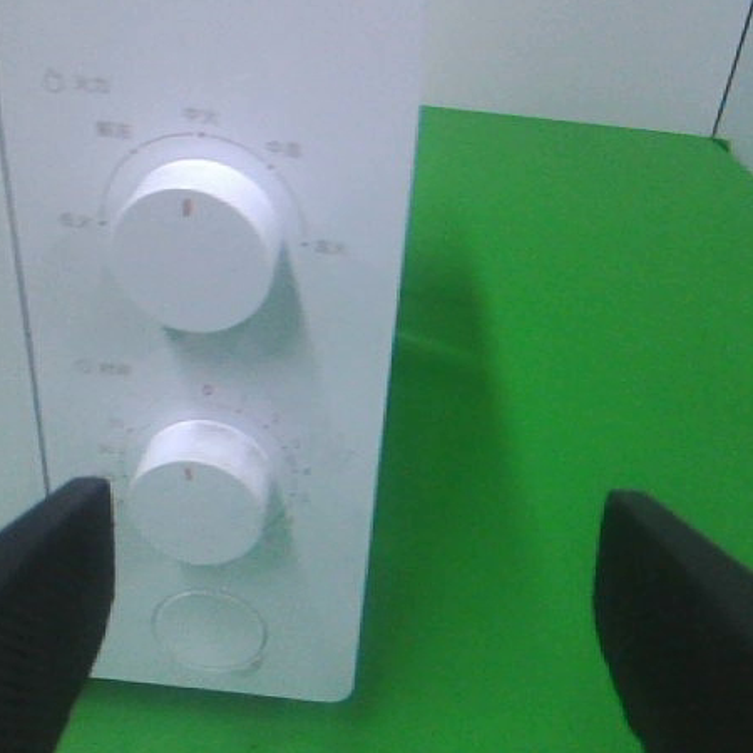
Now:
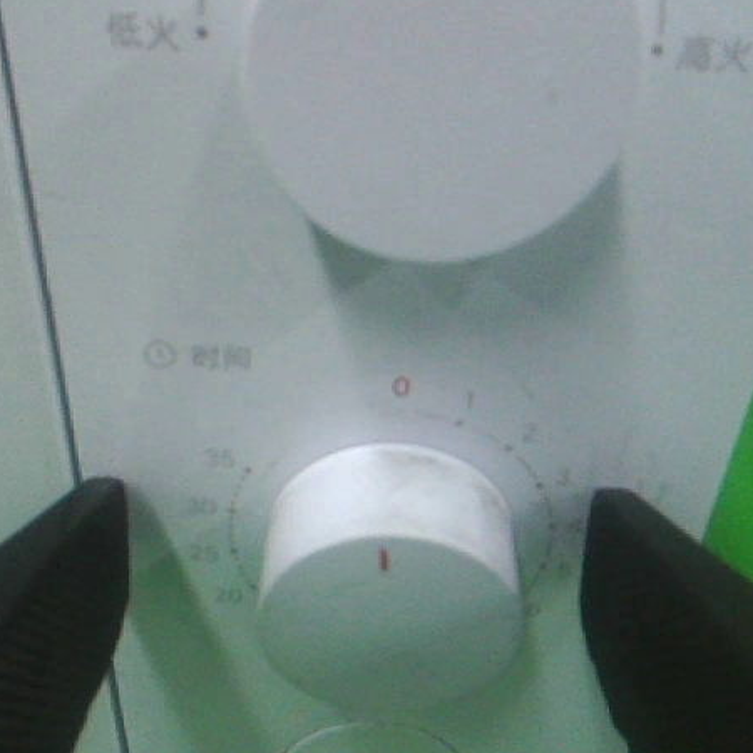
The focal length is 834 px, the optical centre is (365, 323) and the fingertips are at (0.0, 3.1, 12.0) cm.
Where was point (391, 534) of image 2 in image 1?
[191, 460]
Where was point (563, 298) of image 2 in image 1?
[282, 351]
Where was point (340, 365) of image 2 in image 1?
[175, 377]
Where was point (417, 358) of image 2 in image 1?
[214, 376]
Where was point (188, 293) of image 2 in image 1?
[97, 337]
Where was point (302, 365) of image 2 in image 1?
[156, 376]
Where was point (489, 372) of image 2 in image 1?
[251, 385]
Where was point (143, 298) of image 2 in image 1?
[75, 339]
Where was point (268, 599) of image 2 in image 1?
[131, 495]
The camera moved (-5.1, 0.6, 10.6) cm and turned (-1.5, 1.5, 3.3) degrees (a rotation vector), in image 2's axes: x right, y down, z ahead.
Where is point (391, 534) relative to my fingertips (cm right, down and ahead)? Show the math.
In image 1: (191, 460)
Lens distortion: small
Corrected for the turn = (191, 460) rotated by (1.5, -1.5, -3.3) degrees = (176, 449)
Parallax in x = 176 − 391 = -215 px
Pixels from centre = 176 − 365 = -189 px
Depth = (focal length × move right − pixels from centre × move ahead) / parallax = (834 × (-5.1) − (-189) × 10.6) / (-215) = (-4253.4 − (-2003.4)) / (-215) = -2250 / (-215) = 10.5 cm
Right of the camera = (x − centre x) × depth / focal length = (391 − 365) × 10.5 / 834 = 0.3 cm
Down from the camera = (y − centre y) × depth / focal length = (534 − 323) × 10.5 / 834 = 2.7 cm
Offset = (right, down, depth) − fingertips = (0.3, 2.7, 10.5) − (0.0, 3.1, 12.0) = (0.3, -0.4, -1.5) cm
Between the fingers? maybe
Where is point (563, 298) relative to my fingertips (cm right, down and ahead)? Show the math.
In image 1: (282, 351)
Lens distortion: small
Corrected for the turn = (282, 351) rotated by (1.5, -1.5, -3.3) degrees = (261, 335)
Parallax in x = 261 − 563 = -302 px
Pixels from centre = 261 − 365 = -104 px
Depth = (focal length × move right − pixels from centre × move ahead) / parallax = (834 × (-5.1) − (-104) × 10.6) / (-302) = (-4253.4 − (-1102.4)) / (-302) = -3151 / (-302) = 10.4 cm
Right of the camera = (x − centre x) × depth / focal length = (563 − 365) × 10.4 / 834 = 2.5 cm
Down from the camera = (y − centre y) × depth / focal length = (298 − 323) × 10.4 / 834 = -0.3 cm
Offset = (right, down, depth) − fingertips = (2.5, -0.3, 10.4) − (0.0, 3.1, 12.0) = (2.5, -3.4, -1.6) cm
Between the fingers? no
